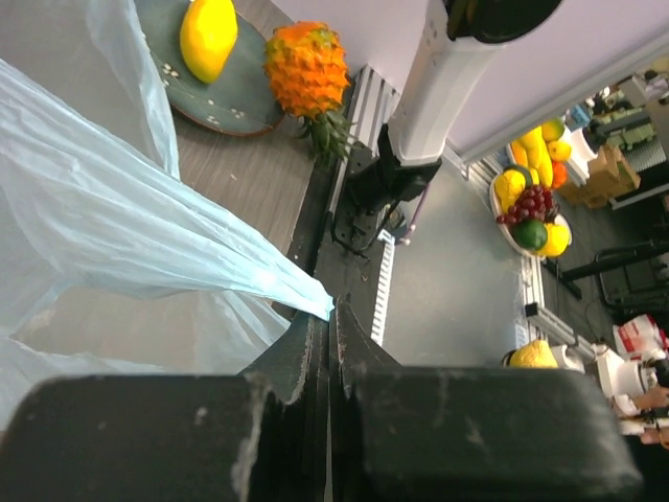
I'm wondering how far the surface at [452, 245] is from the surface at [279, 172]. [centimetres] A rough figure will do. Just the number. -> 37
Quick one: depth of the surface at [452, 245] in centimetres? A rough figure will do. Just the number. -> 75
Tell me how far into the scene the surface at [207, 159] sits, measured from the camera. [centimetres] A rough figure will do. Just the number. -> 47
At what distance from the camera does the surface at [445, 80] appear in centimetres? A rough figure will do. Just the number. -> 36
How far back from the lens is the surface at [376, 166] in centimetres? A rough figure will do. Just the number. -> 56
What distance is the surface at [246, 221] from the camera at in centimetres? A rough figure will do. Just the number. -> 48
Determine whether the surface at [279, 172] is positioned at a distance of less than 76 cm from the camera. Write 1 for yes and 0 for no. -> 1
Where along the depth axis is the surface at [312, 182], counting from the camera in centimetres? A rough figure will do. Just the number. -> 58
